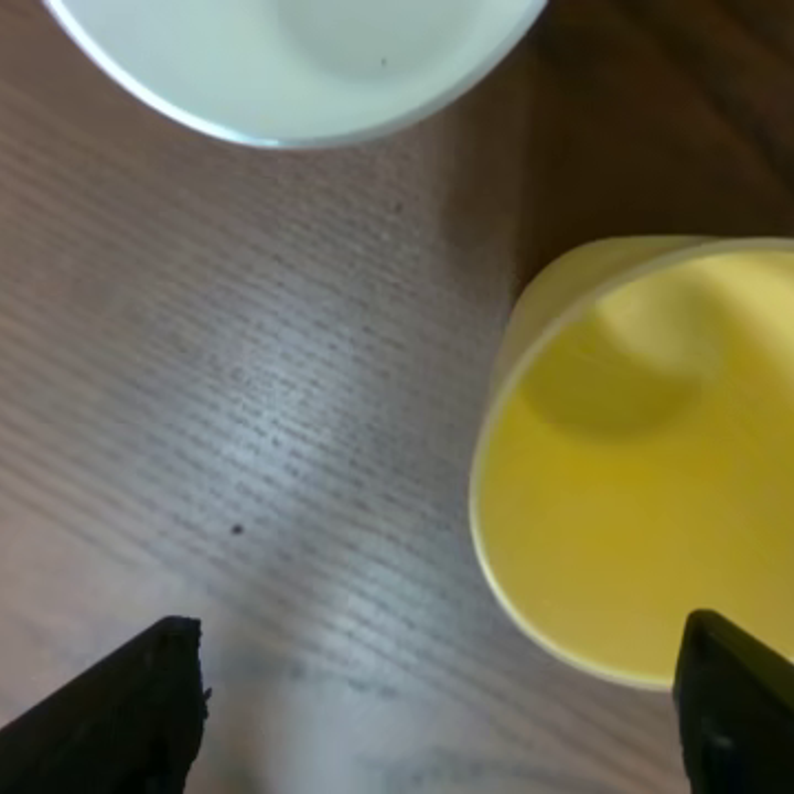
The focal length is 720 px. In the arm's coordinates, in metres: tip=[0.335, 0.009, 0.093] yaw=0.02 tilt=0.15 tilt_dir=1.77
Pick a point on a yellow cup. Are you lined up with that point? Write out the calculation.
Yellow cup: at (731, 442)
Going straight down, the gripper lands at: (431, 403)
Offset right in the image ≈ 0.070 m
Offset up in the image ≈ 0.003 m
Image right, in the arm's axes = (cos(yaw), sin(yaw)) = (cos(0.02), sin(0.02)) = (1.000, 0.020)
Image up, in the arm's axes = (-sin(yaw), cos(yaw)) = (-0.020, 1.000)
Move = offset right × image right + offset up × image up = 0.070 × (1.000, 0.020) + 0.003 × (-0.020, 1.000) = (0.070, 0.004) m
Target = tip + move = (0.335, 0.009) + (0.070, 0.004) = (0.405, 0.013) m
Length of the move = √(0.070² + 0.004²) = 0.070 m
Lined up (within 0.02 m)? 0.070 ≥ 0.02, so no
